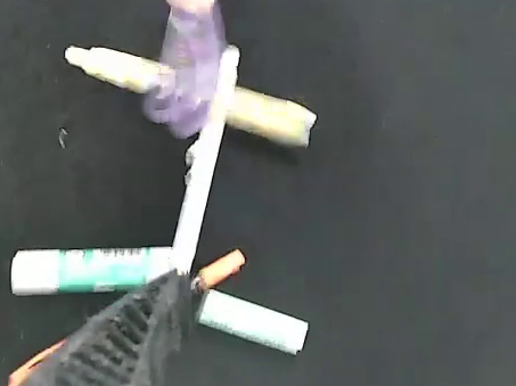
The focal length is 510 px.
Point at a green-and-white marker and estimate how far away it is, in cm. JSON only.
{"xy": [41, 271], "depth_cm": 26.2}
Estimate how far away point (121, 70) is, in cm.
29.4
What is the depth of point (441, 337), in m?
0.32
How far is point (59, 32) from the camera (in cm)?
29.1
